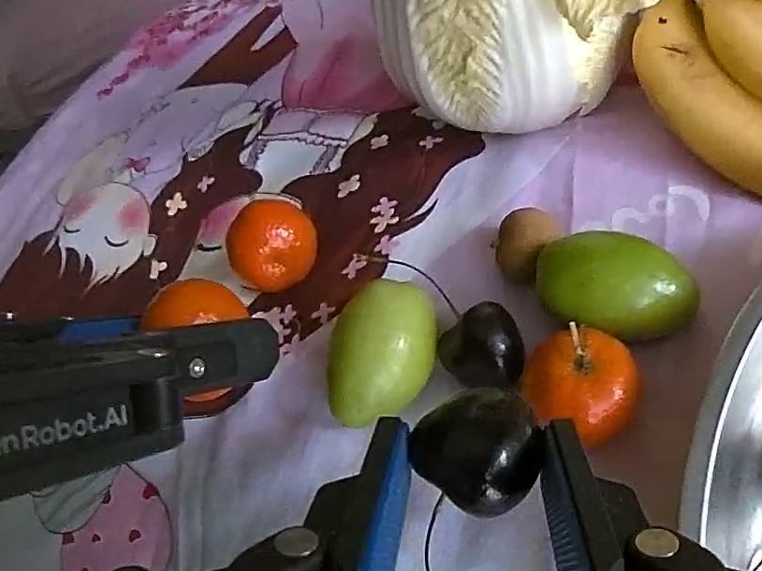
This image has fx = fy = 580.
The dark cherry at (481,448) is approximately 1.0 in in width.
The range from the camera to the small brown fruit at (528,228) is 8.3 in.
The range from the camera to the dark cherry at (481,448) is 4.5 in.
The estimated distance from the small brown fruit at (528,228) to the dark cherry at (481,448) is 4.4 in.
